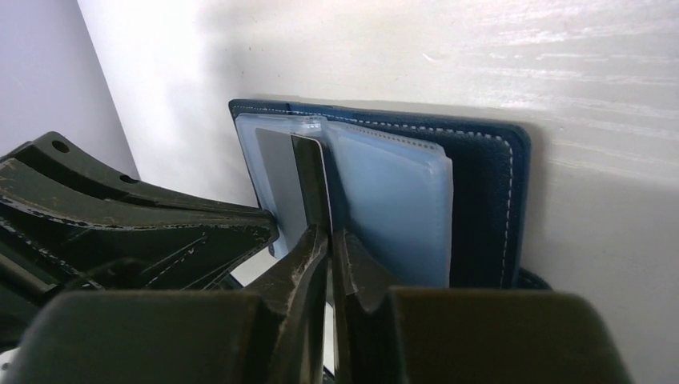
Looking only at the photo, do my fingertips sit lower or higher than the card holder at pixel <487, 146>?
lower

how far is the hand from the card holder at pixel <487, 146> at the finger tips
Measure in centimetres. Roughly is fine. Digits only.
8

